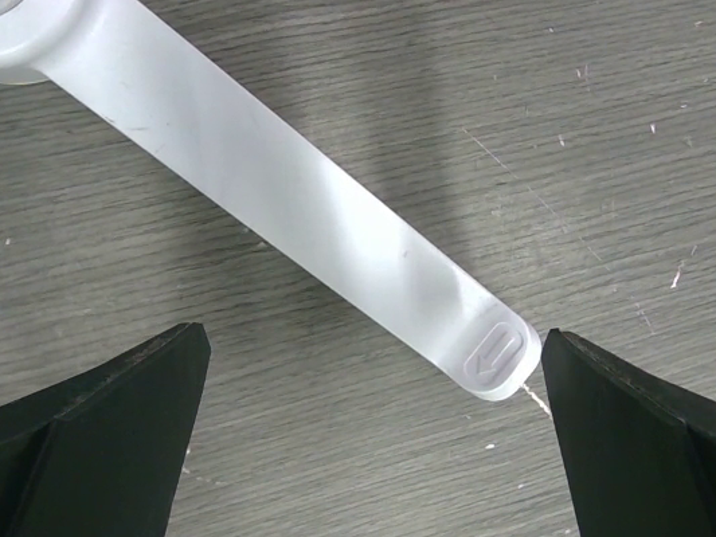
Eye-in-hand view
How much distance separates the camera from the spot at (215, 431) (cm)? 19.6
How much distance separates the camera from the spot at (109, 414) (cm)? 9.9
How much distance separates the camera from the spot at (118, 328) (cm)? 18.2
How much distance separates the camera from the spot at (413, 406) (cm)? 20.6
How much distance separates the camera from the spot at (550, 176) (cm)? 19.5
How much distance separates the camera from the spot at (654, 22) (cm)? 18.9
depth of the spot at (701, 185)
[cm] 20.6
Measure the spot at (118, 328) to the spot at (215, 431), straight line. [cm] 4.7
